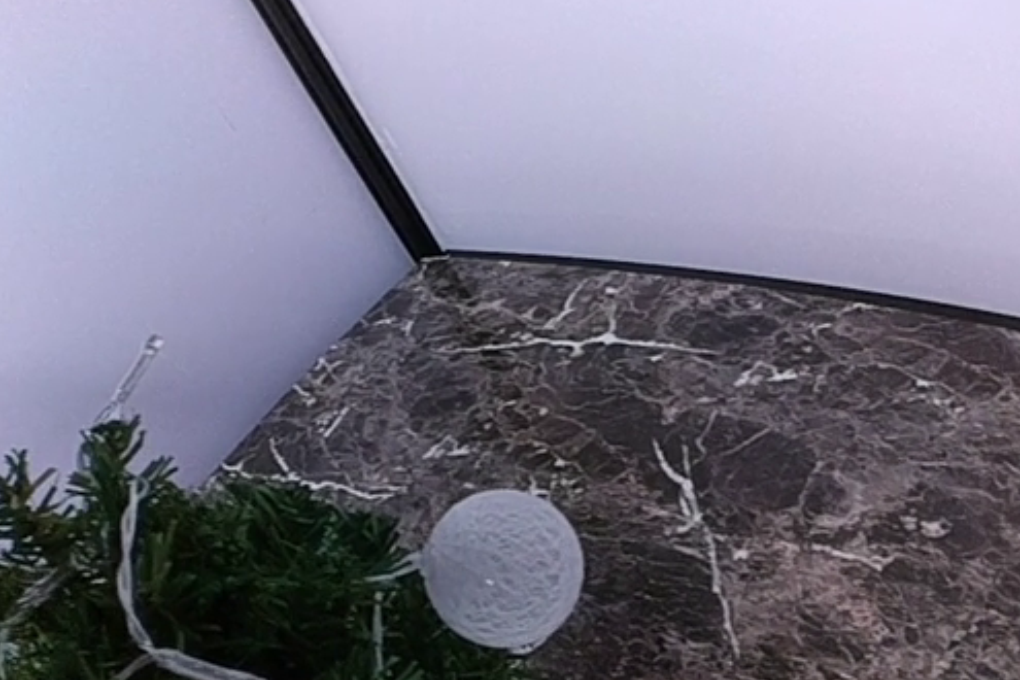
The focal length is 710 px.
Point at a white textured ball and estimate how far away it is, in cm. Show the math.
Position in the image: (501, 557)
Edges: (447, 512), (559, 624)
Size in pixels = sqrt((559 - 447)^2 + (624 - 512)^2) = 158 px
Actual size ≈ 4.9 cm
Distance = focal length * actual size / size in pixels = 710 * 4.9 / 158 = 22.0 cm
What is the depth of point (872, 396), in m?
0.418
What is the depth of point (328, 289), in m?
0.809
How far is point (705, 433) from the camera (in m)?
0.457
